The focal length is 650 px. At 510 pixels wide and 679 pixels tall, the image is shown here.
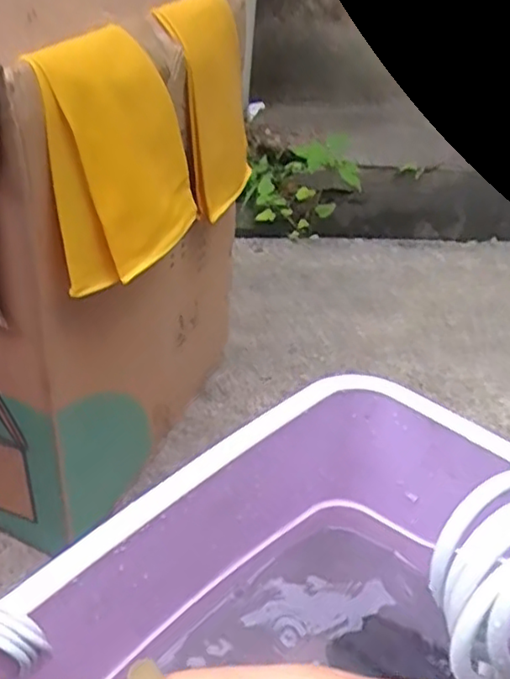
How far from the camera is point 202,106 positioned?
826mm

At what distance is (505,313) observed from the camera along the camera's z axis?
163.1 cm

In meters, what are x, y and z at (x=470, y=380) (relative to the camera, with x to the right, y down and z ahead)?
(0.453, 0.087, 1.392)

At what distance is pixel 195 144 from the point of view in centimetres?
84.5

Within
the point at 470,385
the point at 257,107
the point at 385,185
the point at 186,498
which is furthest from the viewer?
the point at 257,107

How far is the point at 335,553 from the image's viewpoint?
708mm

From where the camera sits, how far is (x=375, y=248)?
6.115 feet

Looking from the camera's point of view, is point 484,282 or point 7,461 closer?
point 7,461

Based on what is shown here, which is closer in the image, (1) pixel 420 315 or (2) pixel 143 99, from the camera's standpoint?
(2) pixel 143 99

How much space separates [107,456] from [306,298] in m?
0.831

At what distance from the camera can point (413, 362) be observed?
4.716 feet

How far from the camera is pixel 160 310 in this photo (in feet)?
3.232

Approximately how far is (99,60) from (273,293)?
104.6 cm

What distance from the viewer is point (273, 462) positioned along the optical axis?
0.595 metres

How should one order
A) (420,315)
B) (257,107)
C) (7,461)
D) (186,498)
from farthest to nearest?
(257,107) → (420,315) → (7,461) → (186,498)

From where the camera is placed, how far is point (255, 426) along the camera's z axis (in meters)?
0.567

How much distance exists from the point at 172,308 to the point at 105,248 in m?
0.356

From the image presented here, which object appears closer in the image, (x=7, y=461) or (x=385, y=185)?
(x=7, y=461)

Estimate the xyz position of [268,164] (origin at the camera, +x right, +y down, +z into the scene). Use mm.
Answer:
(44, -581, 2171)

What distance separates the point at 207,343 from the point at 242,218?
951 millimetres

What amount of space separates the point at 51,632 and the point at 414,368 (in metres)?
1.089

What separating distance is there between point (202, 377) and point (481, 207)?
1429 millimetres

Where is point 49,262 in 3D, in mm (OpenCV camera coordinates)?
(-209, -79, 658)
